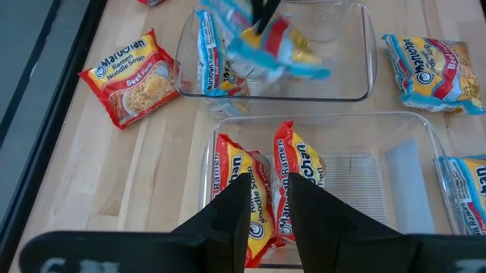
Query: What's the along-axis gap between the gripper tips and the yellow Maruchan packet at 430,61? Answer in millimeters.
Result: 262 mm
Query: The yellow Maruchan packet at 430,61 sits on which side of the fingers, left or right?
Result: Right
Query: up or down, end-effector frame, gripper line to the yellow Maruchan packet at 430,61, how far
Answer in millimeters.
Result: 42 mm up
